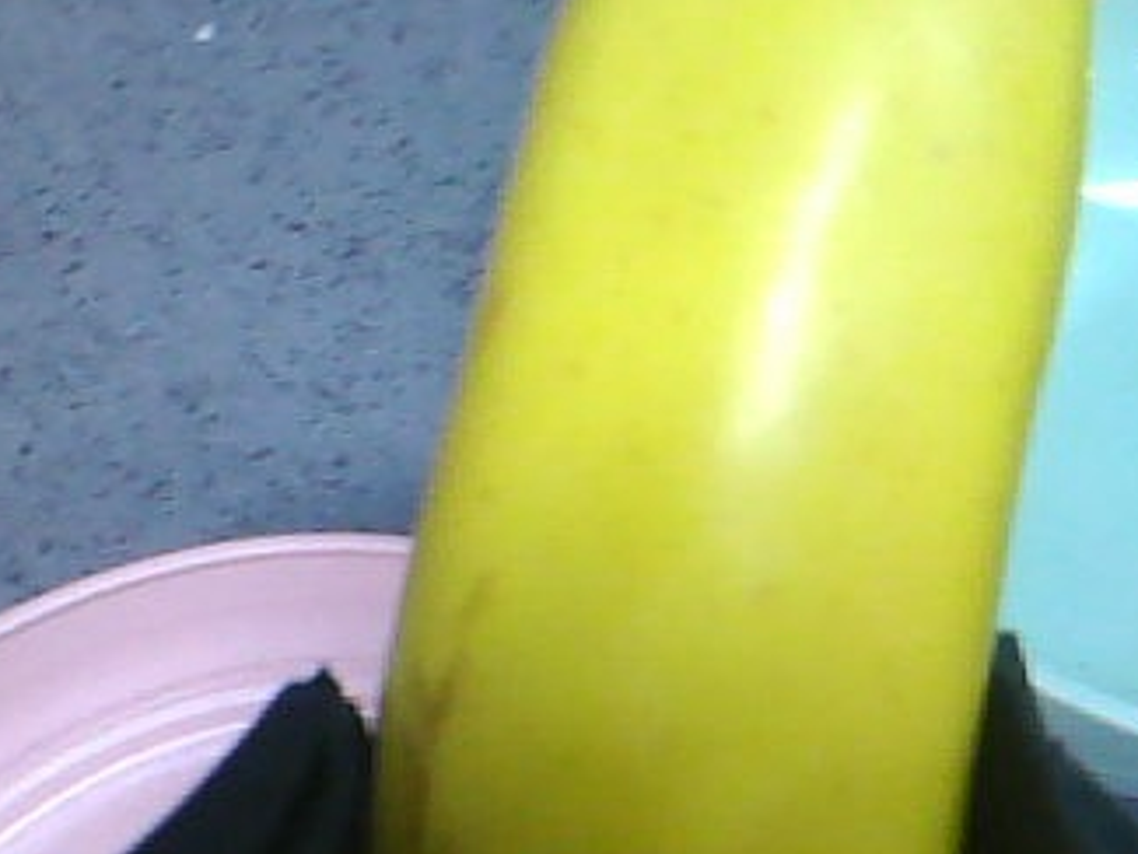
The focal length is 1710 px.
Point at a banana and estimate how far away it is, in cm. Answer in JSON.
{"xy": [681, 698], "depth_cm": 9.6}
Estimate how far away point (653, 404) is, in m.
0.098
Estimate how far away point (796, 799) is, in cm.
9.8
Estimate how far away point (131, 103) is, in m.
0.346
